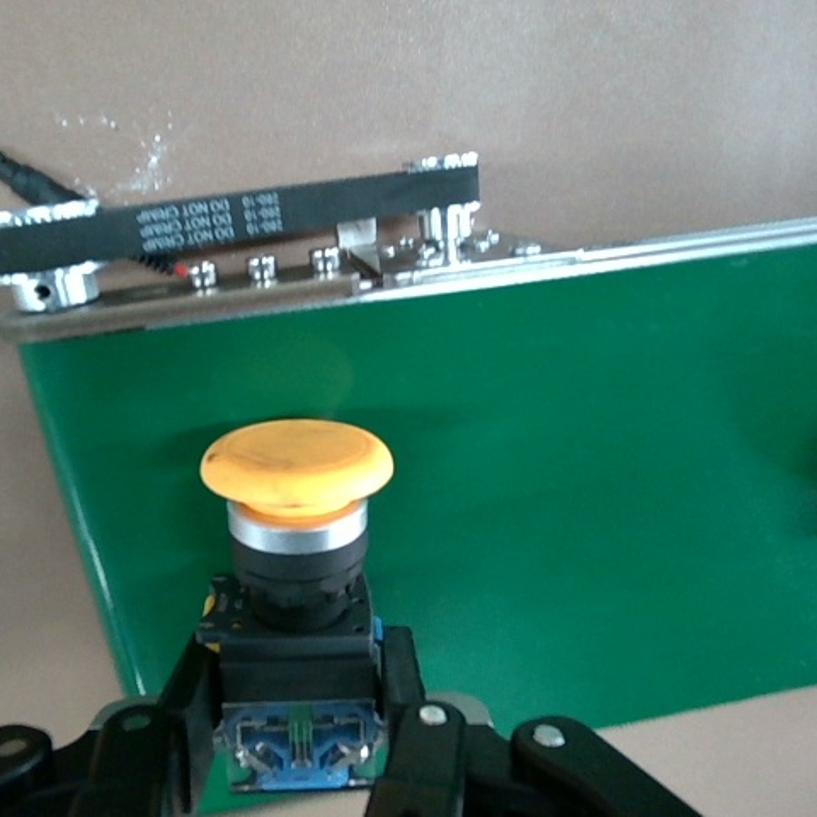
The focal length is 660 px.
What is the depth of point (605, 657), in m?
0.199
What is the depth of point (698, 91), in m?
0.213
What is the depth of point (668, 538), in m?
0.187
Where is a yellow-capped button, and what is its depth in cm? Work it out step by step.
Position in the image: (291, 468)
Opposite edges: (201, 469), (392, 469)
Size in the image = 392 - 201 = 191 px
True size ~ 3.8 cm
Distance = focal length * true size / size in the image = 660 * 3.8 / 191 = 13.1 cm
